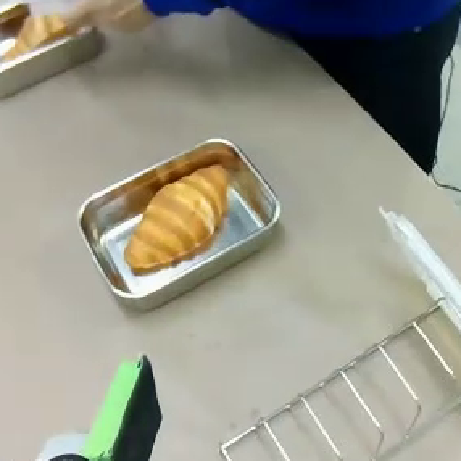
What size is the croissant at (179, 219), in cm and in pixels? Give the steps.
Real span ≈ 11.6 cm
Edge pixels: (128, 246), (227, 196)
Span in the image = √((227 − 128)² + (246 − 196)²) = 111 px
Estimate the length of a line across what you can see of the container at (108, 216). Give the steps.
Real span ≈ 12.9 cm
Edge pixels: (152, 168), (210, 276)
Span in the image = √((210 − 152)² + (276 − 168)²) = 123 px
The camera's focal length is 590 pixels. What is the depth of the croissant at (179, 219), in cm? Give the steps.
Depth = focal length × real span ÷ span in the image = 590 × 11.6 ÷ 111 = 61.7 cm
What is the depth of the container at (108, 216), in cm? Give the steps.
Depth = focal length × real span ÷ span in the image = 590 × 12.9 ÷ 123 = 61.9 cm
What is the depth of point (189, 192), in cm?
59.2
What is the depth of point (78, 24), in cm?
67.6
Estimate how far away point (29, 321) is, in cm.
55.6
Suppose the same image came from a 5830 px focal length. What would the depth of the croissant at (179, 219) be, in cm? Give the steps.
Depth = focal length × real span ÷ span in the image = 5830 × 11.6 ÷ 111 = 609.3 cm
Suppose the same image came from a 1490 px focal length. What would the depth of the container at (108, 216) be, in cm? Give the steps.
Depth = focal length × real span ÷ span in the image = 1490 × 12.9 ÷ 123 = 156.3 cm
